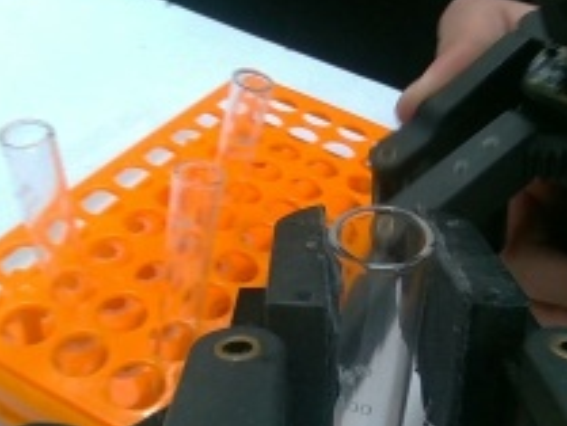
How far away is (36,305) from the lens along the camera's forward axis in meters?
0.210

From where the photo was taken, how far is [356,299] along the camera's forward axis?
8.6 cm

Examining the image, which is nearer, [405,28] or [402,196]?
[402,196]

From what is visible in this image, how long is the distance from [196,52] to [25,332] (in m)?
0.325

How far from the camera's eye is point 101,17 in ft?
1.652

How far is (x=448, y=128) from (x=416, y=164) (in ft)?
0.045

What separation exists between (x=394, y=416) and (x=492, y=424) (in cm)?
1.8

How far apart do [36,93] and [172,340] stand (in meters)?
0.267

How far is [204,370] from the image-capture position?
6.8cm

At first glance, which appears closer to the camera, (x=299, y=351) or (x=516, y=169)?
(x=299, y=351)

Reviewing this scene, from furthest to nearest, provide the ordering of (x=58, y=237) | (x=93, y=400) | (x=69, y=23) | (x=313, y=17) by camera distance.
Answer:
1. (x=313, y=17)
2. (x=69, y=23)
3. (x=58, y=237)
4. (x=93, y=400)

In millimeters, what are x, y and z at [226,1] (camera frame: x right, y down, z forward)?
(-112, -422, 1213)

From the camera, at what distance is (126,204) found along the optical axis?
0.848ft

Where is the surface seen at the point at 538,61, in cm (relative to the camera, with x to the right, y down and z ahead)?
(6.8, -4.0, 15.5)

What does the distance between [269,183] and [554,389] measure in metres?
0.233

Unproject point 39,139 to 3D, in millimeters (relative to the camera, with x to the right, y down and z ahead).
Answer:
(-70, -21, 174)

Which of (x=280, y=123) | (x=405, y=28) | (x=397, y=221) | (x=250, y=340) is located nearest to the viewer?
(x=250, y=340)

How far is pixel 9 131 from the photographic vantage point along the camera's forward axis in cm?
17.5

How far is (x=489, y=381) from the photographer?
78 millimetres

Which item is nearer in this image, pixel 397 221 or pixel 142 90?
pixel 397 221

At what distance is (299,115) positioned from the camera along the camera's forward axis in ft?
1.136

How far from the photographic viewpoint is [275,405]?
62 millimetres
